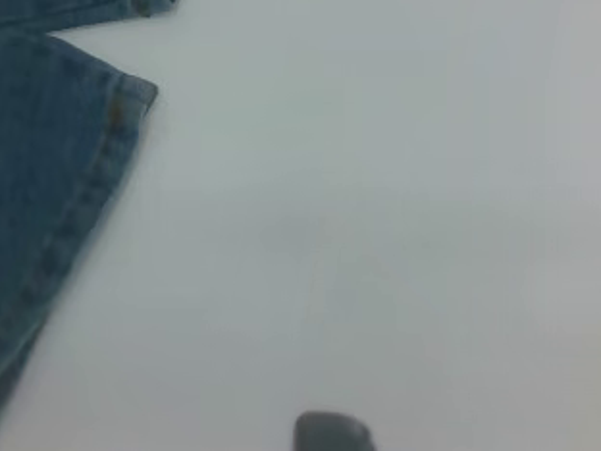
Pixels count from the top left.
From where the picture was taken, the leg hem seen at (x=62, y=266) is about 46 cm away.
The z-distance from the camera to the point at (x=311, y=274) is 47 cm.
Ranking the point at (x=563, y=399) and the point at (x=253, y=58) by depth, the farther comes out as the point at (x=253, y=58).
The point at (x=548, y=291) has a depth from the camera of 47 cm.
In camera coordinates, the point at (x=83, y=133) has a depth of 50 cm.
